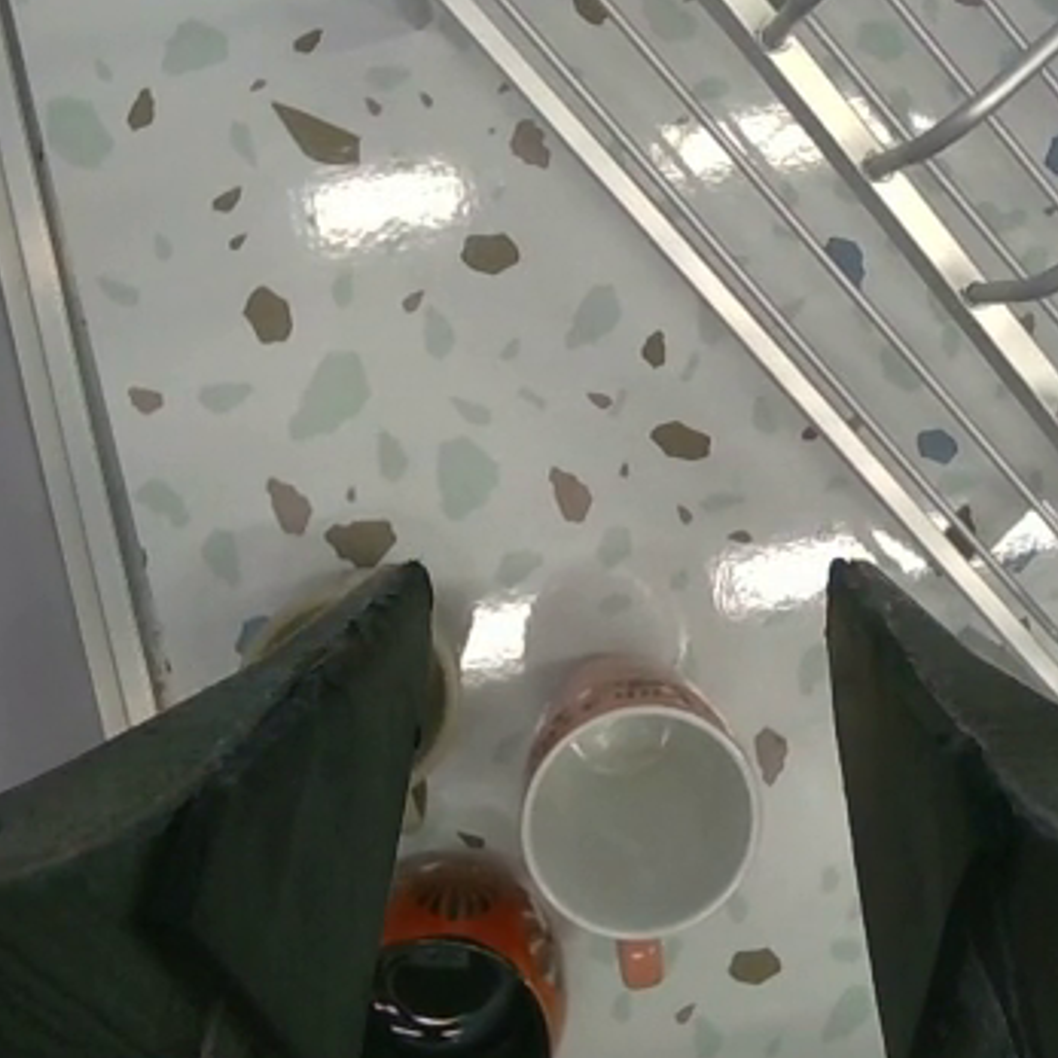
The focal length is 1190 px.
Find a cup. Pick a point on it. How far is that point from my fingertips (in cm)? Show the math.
Where the fingertips would meet: pixel (630, 578), depth ≈ 14.8 cm
Cup: pixel (638, 806), depth ≈ 39.7 cm
Forward = object depth - fingertip depth = 39.7 - 14.8 = 24.9 cm
Right of the fingertips ≈ -1.1 cm
Down from the fingertips ≈ 11.8 cm
Distance = √(forward² + right² + down²) = √(24.9² + (-1.1)² + 11.8²) = 27.6 cm
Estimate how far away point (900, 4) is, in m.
0.413
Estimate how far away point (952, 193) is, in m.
0.419
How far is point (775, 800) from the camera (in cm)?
43.0
